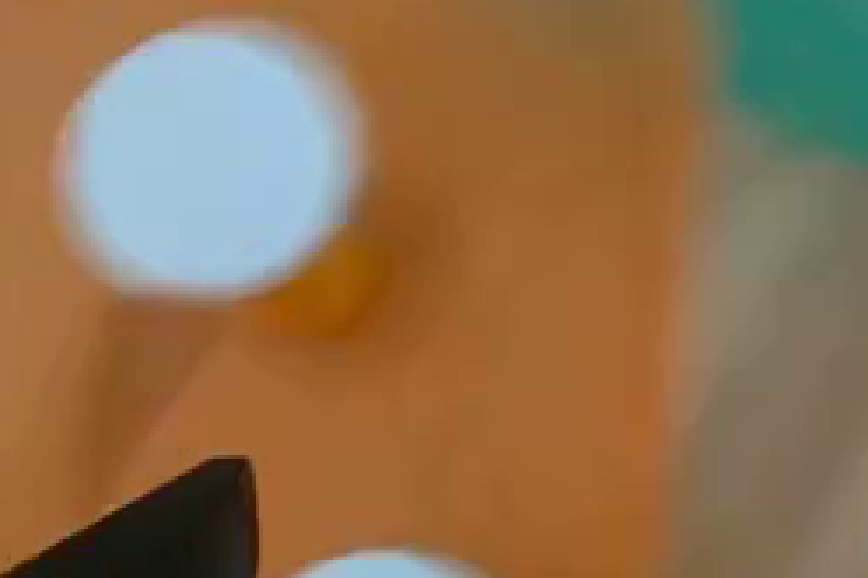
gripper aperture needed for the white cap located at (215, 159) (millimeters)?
47 millimeters
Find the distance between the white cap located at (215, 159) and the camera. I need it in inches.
7 inches
